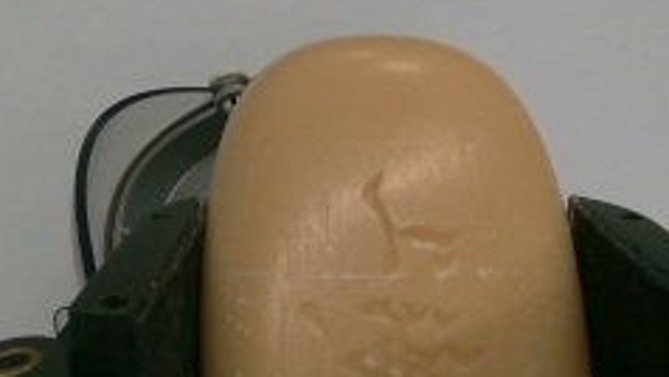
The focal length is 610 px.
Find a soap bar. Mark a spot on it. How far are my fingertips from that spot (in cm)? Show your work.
Where the fingertips would meet: pixel (378, 240), depth ≈ 11.2 cm
Soap bar: pixel (394, 347), depth ≈ 7.5 cm
Ahead = object depth − fingertip depth = 7.5 − 11.2 = -3.7 cm
Right of the fingertips ≈ -0.2 cm
Down from the fingertips ≈ 1.1 cm
Distance = √(ahead² + right² + down²) = √((-3.7)² + (-0.2)² + 1.1²) = 3.9 cm
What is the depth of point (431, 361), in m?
0.07
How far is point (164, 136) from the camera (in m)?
0.14
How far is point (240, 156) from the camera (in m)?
0.09
